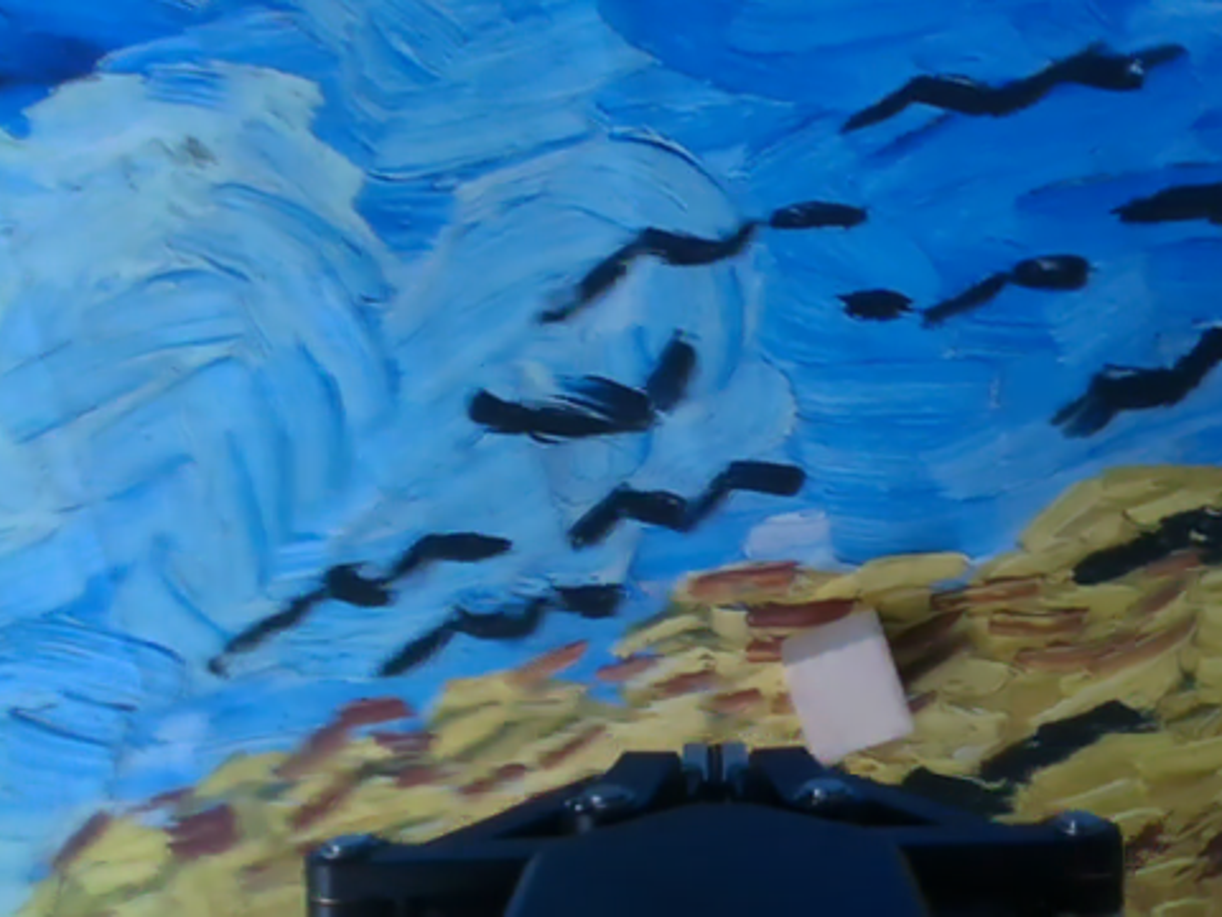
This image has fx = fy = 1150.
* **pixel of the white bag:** not found
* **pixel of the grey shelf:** grey shelf not found
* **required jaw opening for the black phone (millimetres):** no black phone in this image
